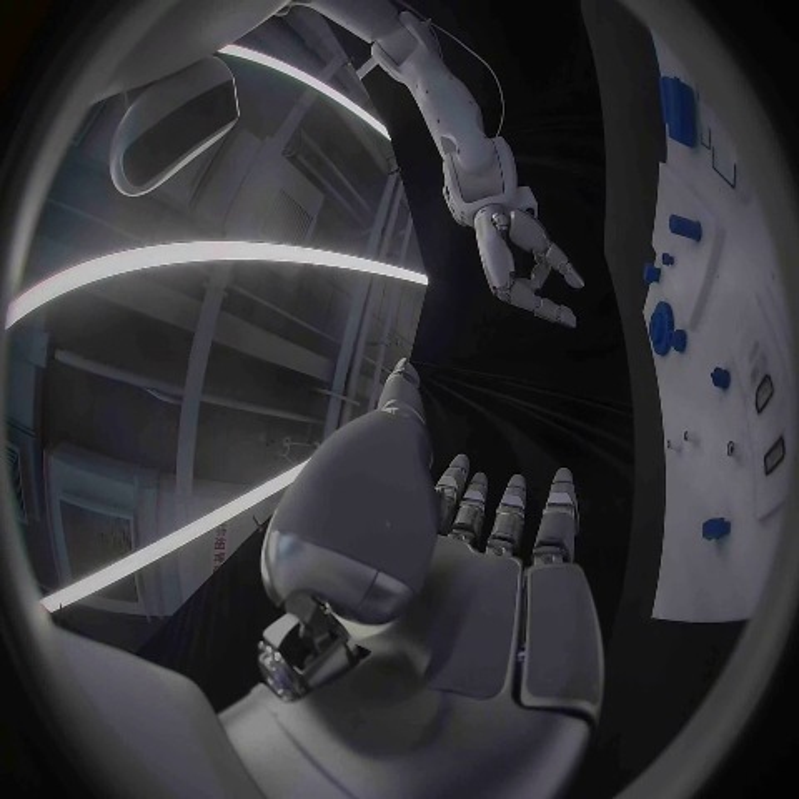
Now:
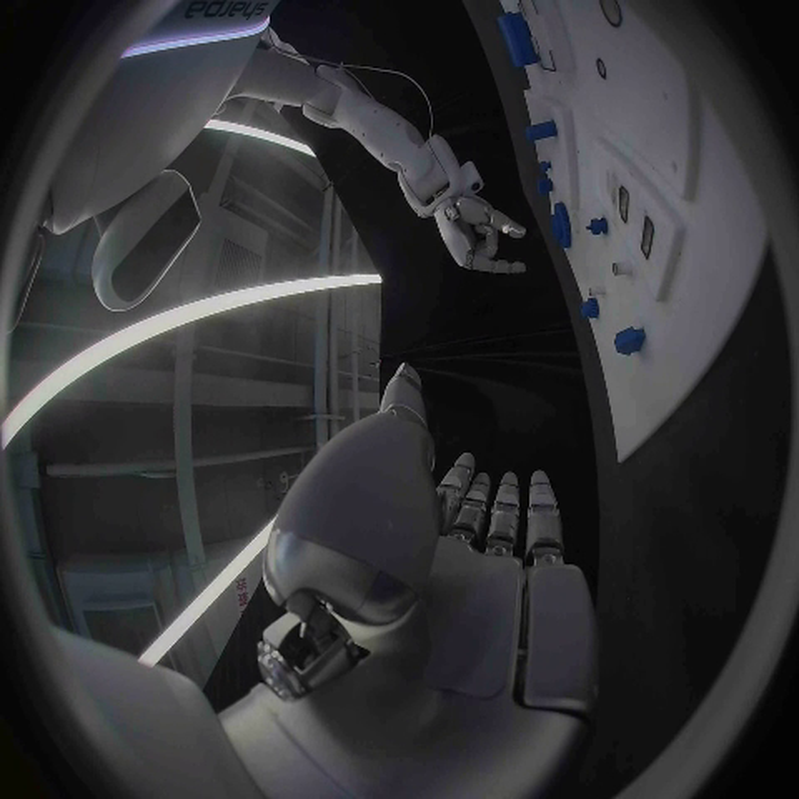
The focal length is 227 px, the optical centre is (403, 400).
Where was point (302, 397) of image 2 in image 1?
[322, 369]
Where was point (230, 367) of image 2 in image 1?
[258, 316]
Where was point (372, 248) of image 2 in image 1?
[425, 248]
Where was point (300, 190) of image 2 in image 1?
[364, 165]
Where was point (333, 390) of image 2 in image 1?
[355, 374]
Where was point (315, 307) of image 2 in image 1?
[355, 286]
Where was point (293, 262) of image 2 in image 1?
[343, 234]
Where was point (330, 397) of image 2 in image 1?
[350, 379]
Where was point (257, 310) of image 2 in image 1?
[297, 269]
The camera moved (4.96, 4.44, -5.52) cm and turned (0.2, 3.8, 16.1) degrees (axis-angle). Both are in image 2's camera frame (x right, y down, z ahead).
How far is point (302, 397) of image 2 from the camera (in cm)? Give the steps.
Same point in image 1: (322, 369)
Lens distortion: small
Without the rotation = (322, 369) rotated by (-0.2, -3.8, -16.1) degrees = (299, 395)
Disparity in x = 299 - 302 = -3 px, too small to triangulate
Depth by eye: about 211.7 cm
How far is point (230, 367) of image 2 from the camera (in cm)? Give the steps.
Same point in image 1: (258, 316)
Lens distortion: too large to triangulate
Depth by eye: about 168.8 cm
